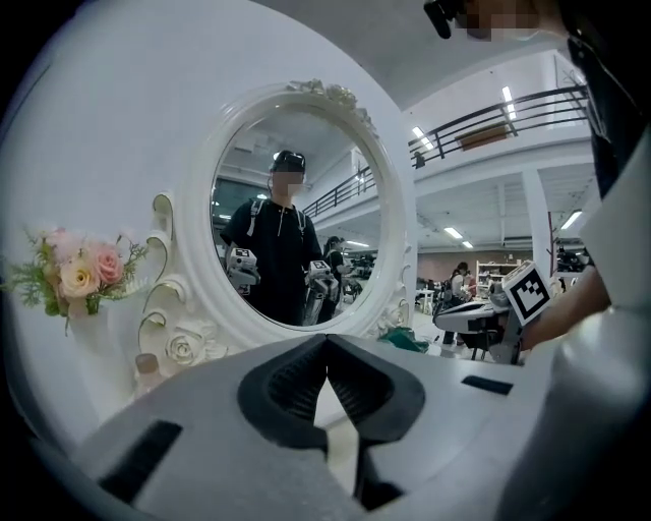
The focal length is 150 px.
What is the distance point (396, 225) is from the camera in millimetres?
448

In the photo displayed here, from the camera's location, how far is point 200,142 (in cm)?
17.3

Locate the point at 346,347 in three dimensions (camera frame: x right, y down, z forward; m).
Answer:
(0.012, 0.053, 0.084)

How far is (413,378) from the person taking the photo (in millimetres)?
49

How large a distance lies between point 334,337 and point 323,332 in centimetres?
24.2

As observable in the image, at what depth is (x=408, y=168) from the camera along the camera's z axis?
0.591 m

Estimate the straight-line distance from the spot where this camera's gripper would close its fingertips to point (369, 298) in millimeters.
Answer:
307

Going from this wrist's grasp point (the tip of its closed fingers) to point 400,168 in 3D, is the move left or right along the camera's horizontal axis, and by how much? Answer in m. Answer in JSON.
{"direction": "right", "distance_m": 0.287}

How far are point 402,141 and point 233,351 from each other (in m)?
0.955

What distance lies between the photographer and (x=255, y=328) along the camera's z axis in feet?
0.730

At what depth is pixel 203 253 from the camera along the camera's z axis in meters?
0.192

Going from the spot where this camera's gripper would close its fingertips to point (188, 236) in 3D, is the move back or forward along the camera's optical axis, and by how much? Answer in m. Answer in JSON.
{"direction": "forward", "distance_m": 0.067}

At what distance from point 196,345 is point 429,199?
3.328 meters

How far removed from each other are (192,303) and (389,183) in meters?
0.564

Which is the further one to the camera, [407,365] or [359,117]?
[359,117]

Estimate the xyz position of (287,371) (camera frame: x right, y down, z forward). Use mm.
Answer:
(-19, 56, 64)

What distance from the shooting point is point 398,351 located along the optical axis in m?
0.076

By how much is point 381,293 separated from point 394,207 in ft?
0.893

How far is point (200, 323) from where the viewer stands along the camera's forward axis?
186mm

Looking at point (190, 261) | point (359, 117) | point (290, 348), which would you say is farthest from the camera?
point (359, 117)

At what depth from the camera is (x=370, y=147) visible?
411 mm

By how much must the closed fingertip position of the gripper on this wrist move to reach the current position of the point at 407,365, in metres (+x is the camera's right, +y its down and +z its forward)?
(0.031, -0.002, -0.050)

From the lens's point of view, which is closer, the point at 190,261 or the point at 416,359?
the point at 416,359

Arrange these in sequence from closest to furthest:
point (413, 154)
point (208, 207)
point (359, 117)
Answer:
point (208, 207) < point (359, 117) < point (413, 154)

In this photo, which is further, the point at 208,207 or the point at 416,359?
the point at 208,207

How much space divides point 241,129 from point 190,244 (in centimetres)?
24.1

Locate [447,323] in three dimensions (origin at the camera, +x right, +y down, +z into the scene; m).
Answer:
(0.205, 0.109, 0.208)
